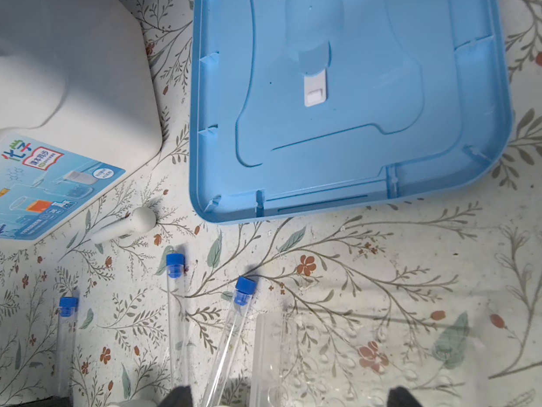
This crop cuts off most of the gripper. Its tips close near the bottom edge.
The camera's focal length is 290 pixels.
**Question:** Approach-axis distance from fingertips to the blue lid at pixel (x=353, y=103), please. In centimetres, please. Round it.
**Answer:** 18 cm

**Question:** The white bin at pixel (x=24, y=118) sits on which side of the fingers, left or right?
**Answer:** left

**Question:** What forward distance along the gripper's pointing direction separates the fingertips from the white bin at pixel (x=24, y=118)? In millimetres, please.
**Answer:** 171 mm

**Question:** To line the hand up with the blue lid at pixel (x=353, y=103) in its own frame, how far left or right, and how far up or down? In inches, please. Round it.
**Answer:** right by 2 in, up by 3 in

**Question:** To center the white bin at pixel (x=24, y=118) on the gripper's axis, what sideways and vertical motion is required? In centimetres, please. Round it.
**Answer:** left by 19 cm, up by 6 cm

